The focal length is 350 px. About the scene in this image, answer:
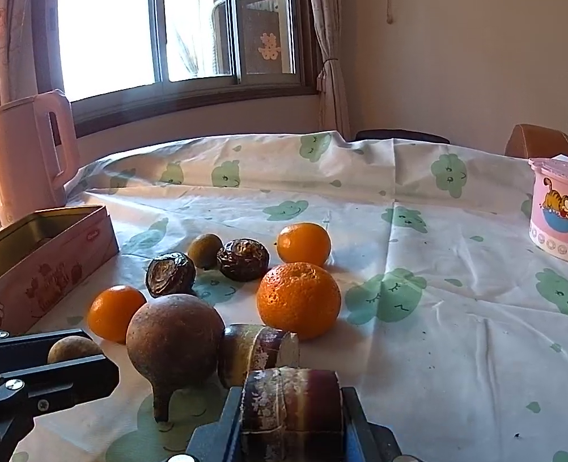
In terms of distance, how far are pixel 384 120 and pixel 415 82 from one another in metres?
0.380

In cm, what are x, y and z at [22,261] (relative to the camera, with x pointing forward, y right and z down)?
(20.9, -19.6, 1.1)

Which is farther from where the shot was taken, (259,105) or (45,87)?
(259,105)

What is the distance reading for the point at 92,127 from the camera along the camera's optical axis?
120.4 cm

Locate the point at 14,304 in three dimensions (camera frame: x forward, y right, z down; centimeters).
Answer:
(19.8, -20.1, 4.2)

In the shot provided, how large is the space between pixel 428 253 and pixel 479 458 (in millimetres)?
179

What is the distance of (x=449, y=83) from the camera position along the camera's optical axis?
2069 mm

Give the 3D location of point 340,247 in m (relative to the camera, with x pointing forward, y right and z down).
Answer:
(0.279, 0.046, 0.013)

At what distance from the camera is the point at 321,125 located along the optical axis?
241.0cm

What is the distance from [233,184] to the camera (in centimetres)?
46.3

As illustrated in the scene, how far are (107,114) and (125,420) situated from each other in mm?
1411

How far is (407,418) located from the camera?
0.127 m

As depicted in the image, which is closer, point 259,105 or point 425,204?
point 425,204

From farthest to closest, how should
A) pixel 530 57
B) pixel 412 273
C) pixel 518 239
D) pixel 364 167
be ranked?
1. pixel 530 57
2. pixel 364 167
3. pixel 518 239
4. pixel 412 273

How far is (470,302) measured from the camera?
20.1 cm

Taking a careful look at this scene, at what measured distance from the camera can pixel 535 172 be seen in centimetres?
27.7

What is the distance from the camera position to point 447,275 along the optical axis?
9.14 inches

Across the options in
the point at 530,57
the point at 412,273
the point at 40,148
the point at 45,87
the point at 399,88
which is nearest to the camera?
the point at 412,273

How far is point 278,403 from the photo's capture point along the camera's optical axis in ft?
0.299

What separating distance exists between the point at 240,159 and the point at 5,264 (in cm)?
33.2

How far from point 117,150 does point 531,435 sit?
151.8 centimetres

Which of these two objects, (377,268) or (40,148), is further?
(40,148)

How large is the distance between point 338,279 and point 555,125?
239.5 cm
